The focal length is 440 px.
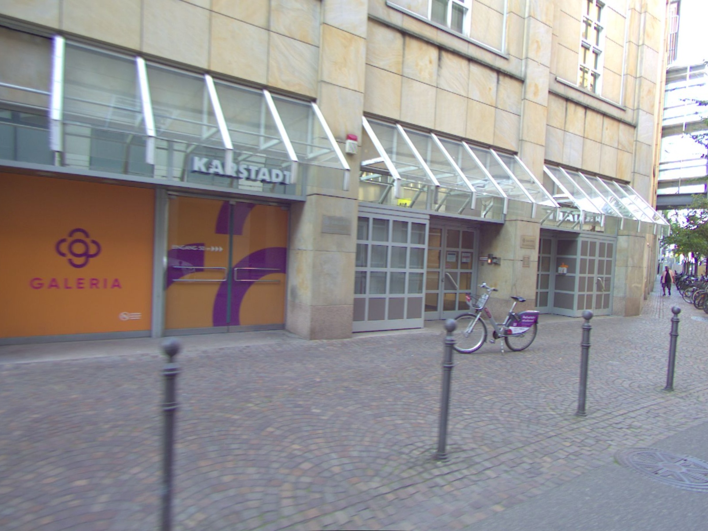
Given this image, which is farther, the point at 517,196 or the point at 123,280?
the point at 517,196

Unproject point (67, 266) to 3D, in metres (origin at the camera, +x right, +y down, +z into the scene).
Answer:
(-4.11, 0.01, 6.32)

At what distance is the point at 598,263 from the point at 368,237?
8339mm

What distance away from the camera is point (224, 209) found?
24.6ft

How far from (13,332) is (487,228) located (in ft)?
30.8

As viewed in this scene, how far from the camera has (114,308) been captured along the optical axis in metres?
6.69

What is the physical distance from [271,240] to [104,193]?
8.84ft

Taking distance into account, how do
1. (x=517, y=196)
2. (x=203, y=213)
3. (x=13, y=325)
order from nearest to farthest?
(x=13, y=325) < (x=203, y=213) < (x=517, y=196)

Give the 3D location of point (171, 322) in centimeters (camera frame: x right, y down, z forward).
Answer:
(-296, 90, 714)

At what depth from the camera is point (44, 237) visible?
20.3ft

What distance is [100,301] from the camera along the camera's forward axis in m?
6.57

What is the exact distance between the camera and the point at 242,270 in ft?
25.4

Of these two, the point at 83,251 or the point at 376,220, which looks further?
the point at 376,220

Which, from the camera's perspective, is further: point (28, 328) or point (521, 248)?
point (521, 248)

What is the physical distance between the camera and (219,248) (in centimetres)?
750

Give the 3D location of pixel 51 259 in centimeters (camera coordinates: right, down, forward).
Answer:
(-427, -9, 623)

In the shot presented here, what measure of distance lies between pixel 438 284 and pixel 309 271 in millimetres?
4219

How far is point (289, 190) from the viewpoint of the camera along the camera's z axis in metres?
7.33

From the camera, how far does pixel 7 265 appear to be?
5.98 m

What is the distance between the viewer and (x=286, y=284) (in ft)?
26.2

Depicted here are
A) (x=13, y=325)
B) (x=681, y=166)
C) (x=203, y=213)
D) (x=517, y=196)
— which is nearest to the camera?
(x=13, y=325)

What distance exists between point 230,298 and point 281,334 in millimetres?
1066

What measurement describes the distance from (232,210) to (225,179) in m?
0.87
